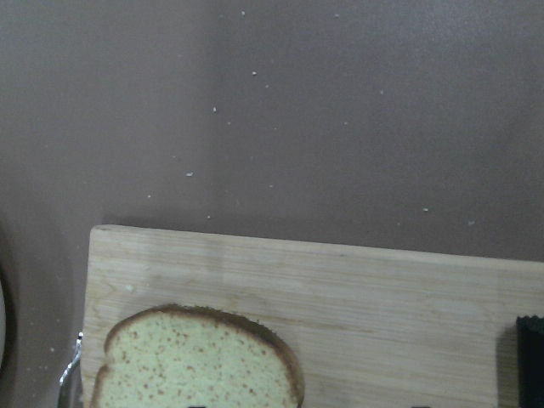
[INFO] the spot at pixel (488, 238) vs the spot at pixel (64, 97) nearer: the spot at pixel (488, 238)
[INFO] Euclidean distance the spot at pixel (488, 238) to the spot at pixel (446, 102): 7.3 cm
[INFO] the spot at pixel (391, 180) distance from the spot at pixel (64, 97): 21.3 cm
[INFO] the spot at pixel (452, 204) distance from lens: 20.2 cm
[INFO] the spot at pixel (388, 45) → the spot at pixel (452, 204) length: 9.1 cm
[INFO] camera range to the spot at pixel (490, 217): 19.8 cm
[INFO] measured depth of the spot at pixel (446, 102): 20.5 cm
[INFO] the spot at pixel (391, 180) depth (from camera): 20.9 cm
